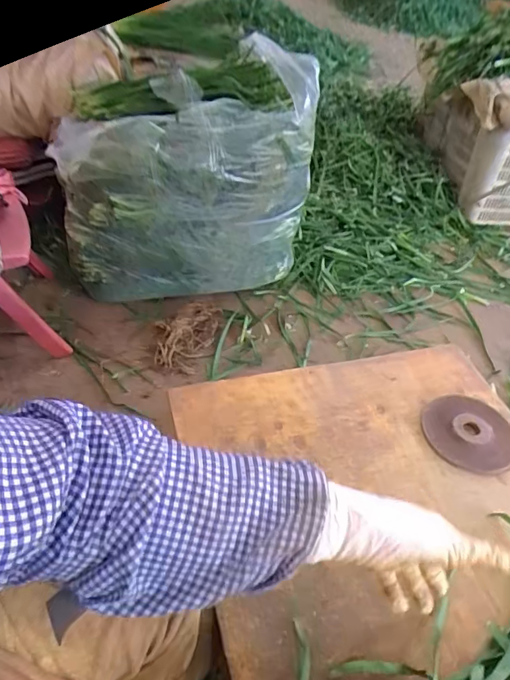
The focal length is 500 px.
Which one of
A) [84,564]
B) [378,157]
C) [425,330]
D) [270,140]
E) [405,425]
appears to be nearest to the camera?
[84,564]

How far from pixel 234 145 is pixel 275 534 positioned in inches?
34.24

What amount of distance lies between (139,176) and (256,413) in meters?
0.64

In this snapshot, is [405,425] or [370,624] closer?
[370,624]

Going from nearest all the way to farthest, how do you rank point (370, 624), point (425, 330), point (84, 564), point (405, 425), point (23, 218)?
point (84, 564) → point (370, 624) → point (405, 425) → point (23, 218) → point (425, 330)

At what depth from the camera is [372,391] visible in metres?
0.70

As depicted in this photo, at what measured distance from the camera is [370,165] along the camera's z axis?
1741 mm

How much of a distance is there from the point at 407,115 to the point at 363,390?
1489 mm

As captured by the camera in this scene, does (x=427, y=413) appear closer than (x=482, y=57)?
Yes

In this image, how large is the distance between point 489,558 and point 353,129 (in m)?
1.66

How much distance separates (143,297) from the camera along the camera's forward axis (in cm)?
133.1

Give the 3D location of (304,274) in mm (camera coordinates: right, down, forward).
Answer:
(142, -187, 1433)

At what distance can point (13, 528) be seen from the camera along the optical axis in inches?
10.24

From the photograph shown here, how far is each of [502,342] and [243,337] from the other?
2.172ft

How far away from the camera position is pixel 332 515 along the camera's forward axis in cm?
36.9

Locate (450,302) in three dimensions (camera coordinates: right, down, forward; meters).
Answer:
(0.537, -0.105, 1.384)

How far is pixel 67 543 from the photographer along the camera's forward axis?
30.4cm

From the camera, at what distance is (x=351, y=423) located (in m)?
0.66

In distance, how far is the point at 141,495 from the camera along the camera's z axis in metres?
0.33

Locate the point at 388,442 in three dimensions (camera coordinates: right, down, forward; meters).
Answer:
(0.171, 0.131, 0.645)

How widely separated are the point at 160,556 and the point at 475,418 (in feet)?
1.60

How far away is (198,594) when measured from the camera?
1.116ft

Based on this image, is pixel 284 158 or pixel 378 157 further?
pixel 378 157
